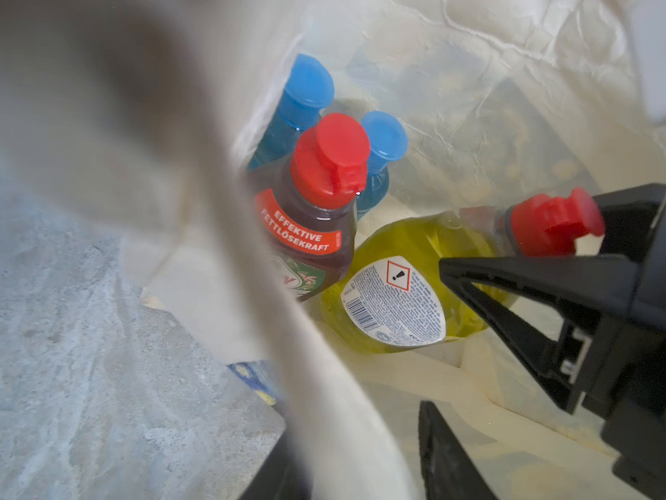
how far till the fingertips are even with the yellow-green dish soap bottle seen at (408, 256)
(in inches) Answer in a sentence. To be level with the yellow-green dish soap bottle seen at (408, 256), the gripper must still advance 3.4 inches.
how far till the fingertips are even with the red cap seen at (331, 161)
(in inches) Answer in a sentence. To be level with the red cap seen at (331, 161), the gripper must still advance 1.6 inches.
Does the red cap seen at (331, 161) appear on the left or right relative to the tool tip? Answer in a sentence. In the photo, the red cap seen at (331, 161) is found to the left of the gripper.
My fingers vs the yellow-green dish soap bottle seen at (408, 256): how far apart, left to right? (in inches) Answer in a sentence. The side offset from the fingertips to the yellow-green dish soap bottle seen at (408, 256) works out to 0.9 inches to the right.
